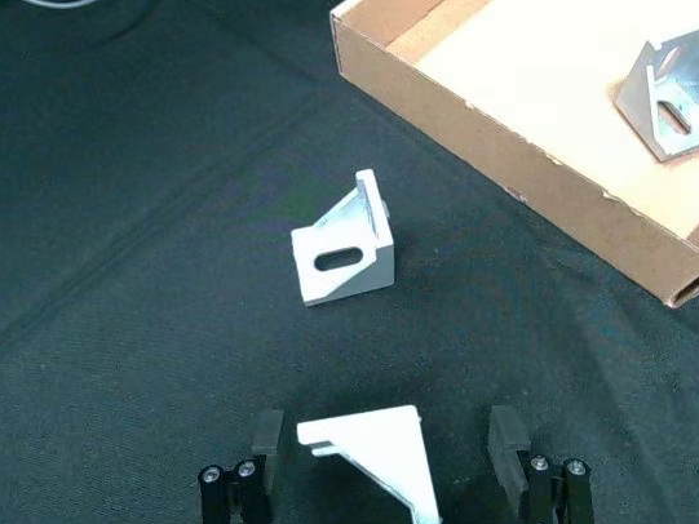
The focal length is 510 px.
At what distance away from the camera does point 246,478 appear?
0.438 feet

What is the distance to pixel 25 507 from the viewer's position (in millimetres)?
196

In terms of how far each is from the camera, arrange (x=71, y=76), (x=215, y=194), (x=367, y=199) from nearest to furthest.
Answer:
1. (x=367, y=199)
2. (x=215, y=194)
3. (x=71, y=76)

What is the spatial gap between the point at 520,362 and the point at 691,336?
0.070 metres

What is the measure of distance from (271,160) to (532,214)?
0.129 meters

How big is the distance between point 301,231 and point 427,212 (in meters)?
0.059

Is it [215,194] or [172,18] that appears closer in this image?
[215,194]

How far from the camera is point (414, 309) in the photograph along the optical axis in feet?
0.713

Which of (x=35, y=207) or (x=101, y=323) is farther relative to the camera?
(x=35, y=207)

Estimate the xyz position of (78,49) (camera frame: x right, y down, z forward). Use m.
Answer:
(-0.166, -0.130, 0.305)

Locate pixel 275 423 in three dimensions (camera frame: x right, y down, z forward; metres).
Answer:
(-0.023, 0.051, 0.162)

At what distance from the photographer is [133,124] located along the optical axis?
275 millimetres

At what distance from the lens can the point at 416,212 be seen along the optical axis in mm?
237

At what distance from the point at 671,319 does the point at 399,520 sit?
135mm

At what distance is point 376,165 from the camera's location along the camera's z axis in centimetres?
25.1

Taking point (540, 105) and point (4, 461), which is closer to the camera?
point (4, 461)

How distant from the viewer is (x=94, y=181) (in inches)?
10.24

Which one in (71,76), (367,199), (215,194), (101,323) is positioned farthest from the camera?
(71,76)

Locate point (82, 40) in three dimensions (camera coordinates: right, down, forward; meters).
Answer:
(-0.165, -0.137, 0.308)

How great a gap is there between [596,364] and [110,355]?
0.661ft

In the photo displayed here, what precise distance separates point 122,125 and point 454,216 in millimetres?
185

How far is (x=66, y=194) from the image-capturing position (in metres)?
0.258

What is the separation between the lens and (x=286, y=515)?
18.8 centimetres
